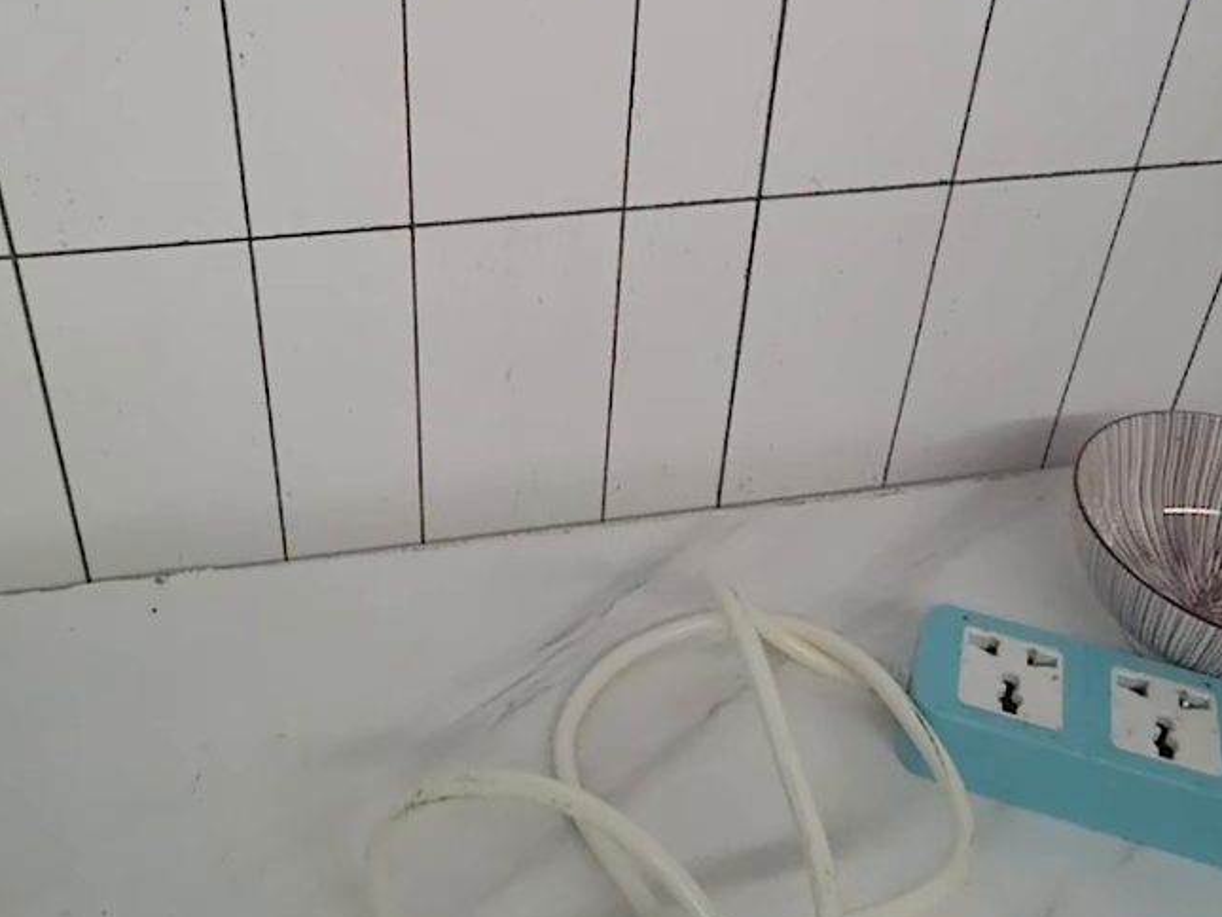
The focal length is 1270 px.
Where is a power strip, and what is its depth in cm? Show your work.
Position in the image: (1200, 768)
Opposite edges: (1146, 844), (1197, 675)
Apparent size = sqrt((1197 - 1146)**2 + (844 - 675)**2) = 177 px
True size ~ 5.5 cm
Distance = focal length * true size / apparent size = 1270 * 5.5 / 177 = 39.5 cm
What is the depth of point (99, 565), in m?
0.496
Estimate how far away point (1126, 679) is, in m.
0.428
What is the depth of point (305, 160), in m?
0.419
